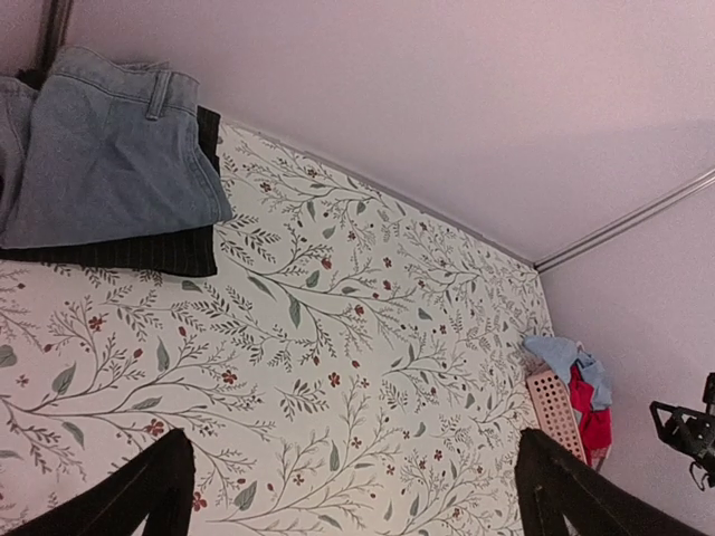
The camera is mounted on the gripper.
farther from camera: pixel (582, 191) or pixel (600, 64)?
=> In this photo, of pixel (582, 191) and pixel (600, 64), the more distant one is pixel (582, 191).
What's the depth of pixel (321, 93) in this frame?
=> Relative to the camera, pixel (321, 93) sits at a depth of 48.0cm.
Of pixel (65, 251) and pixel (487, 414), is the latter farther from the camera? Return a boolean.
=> True
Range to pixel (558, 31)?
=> The depth at pixel (558, 31) is 39.6cm.
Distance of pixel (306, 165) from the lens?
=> Pixel (306, 165) appears at a camera distance of 54.8cm.
